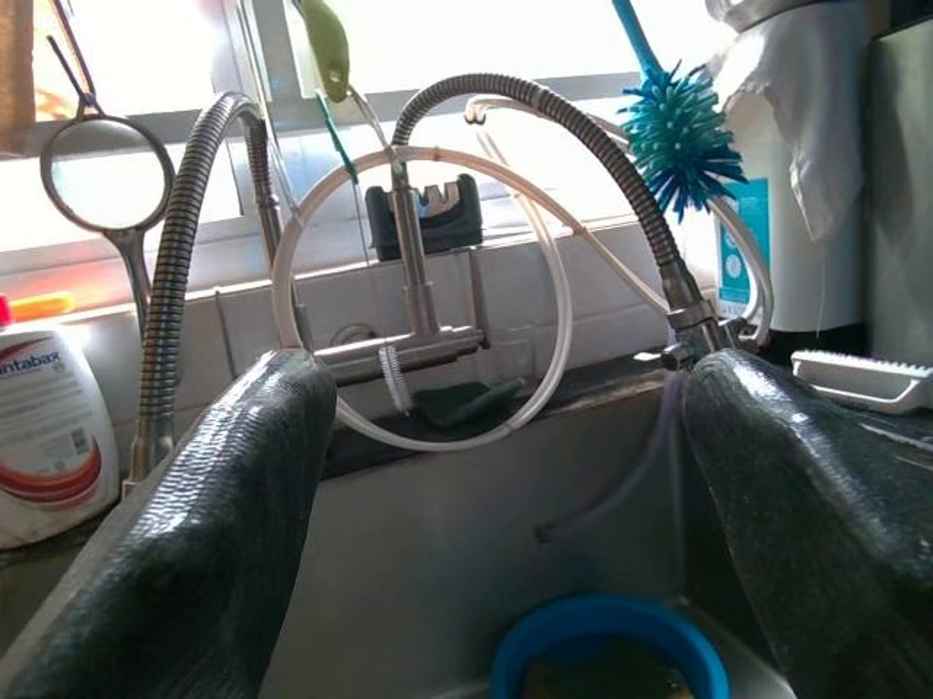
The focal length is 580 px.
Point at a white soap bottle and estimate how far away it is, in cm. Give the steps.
Location: (44, 439)
Edge pixels: (59, 329), (59, 532)
Size in the image = 532 − 329 = 203 px
True size ≈ 12.8 cm
Distance from the camera = focal length × true size / size in the image = 580 × 12.8 / 203 = 36.6 cm
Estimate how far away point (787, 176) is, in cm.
40.5
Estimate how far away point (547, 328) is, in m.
0.487
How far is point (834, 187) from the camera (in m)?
0.394
